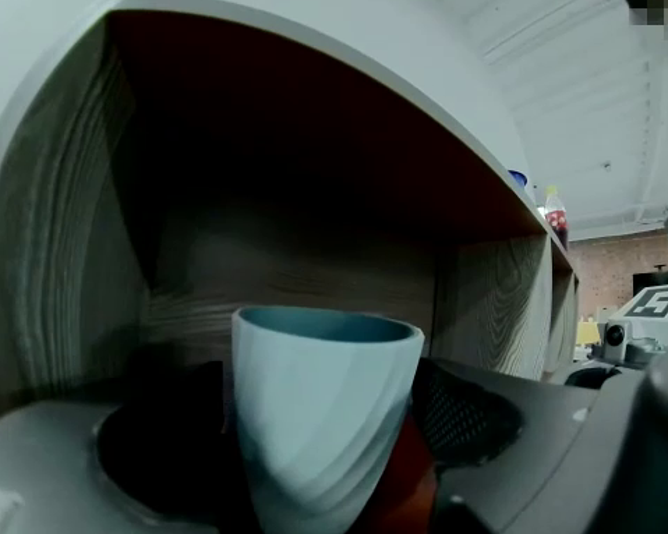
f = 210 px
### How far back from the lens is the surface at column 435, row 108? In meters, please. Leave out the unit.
0.067

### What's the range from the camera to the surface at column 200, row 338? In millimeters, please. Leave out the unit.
136

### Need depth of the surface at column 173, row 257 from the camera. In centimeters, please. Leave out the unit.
12.9

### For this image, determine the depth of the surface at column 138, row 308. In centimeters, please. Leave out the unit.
10.1

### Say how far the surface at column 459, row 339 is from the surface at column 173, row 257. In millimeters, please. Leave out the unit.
292

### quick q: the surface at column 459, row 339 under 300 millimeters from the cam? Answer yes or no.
yes

